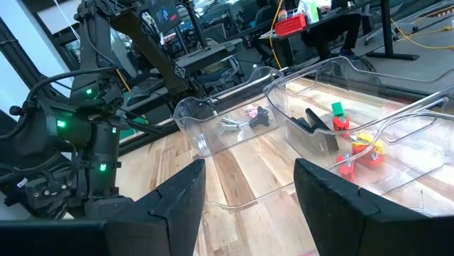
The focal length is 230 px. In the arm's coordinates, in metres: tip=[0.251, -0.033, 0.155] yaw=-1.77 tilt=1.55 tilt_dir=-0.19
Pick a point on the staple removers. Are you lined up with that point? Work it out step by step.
Staple removers: at (262, 116)
Spot straight below the gripper: below the image
Offset right in the image: about 0.013 m
Offset up in the image: about 0.377 m
Image right, in the arm's axes = (cos(yaw), sin(yaw)) = (cos(-1.77), sin(-1.77)) = (-0.198, -0.980)
Image up, in the arm's axes = (-sin(yaw), cos(yaw)) = (0.980, -0.198)
Move = offset right * image right + offset up * image up = 0.013 * (-0.198, -0.980) + 0.377 * (0.980, -0.198) = (0.367, -0.087) m
New position = tip + move = (0.251, -0.033) + (0.367, -0.087) = (0.618, -0.120) m
Length of the move = sqrt(0.367^2 + (-0.087)^2) = 0.377 m
Lined up (within 0.02 m)? 0.377 >= 0.02, so no
